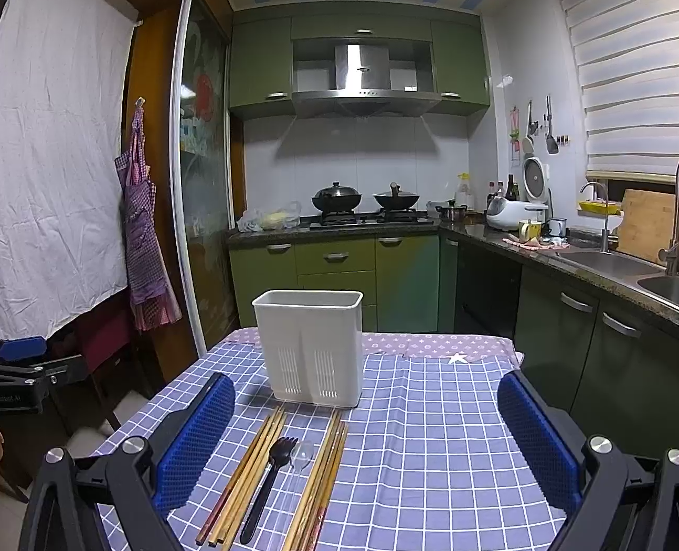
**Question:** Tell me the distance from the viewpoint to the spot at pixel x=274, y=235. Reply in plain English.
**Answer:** The scene depth at the spot at pixel x=274, y=235 is 185.3 cm.

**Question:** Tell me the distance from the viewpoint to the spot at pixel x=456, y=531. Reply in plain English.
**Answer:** The scene depth at the spot at pixel x=456, y=531 is 21.6 cm.

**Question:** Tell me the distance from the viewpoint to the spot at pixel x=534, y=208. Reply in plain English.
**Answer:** The scene depth at the spot at pixel x=534, y=208 is 142.1 cm.

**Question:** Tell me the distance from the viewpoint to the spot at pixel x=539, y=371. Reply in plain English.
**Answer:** The scene depth at the spot at pixel x=539, y=371 is 91.1 cm.

